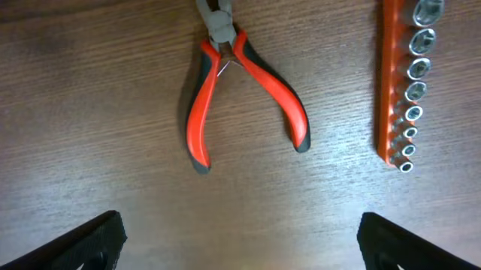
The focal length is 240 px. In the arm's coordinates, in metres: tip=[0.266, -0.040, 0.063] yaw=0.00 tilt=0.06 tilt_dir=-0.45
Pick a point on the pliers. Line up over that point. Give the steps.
Pliers: at (218, 19)
Where the gripper would land: (233, 138)
Error right in the picture ≈ -0.007 m
Error up in the picture ≈ 0.071 m
Picture right, in the arm's axes = (cos(yaw), sin(yaw)) = (cos(0.00), sin(0.00)) = (1.000, 0.000)
Picture up, in the arm's axes = (-sin(yaw), cos(yaw)) = (0.000, 1.000)
Move = error right * picture right + error up * picture up = -0.007 * (1.000, 0.000) + 0.071 * (0.000, 1.000) = (-0.007, 0.071) m
New position = tip + move = (0.266, -0.040) + (-0.007, 0.071) = (0.259, 0.031) m
Distance to move = sqrt((-0.007)^2 + 0.071^2) = 0.071 m
Already lined up (within 0.02 m)? 0.071 >= 0.02, so no
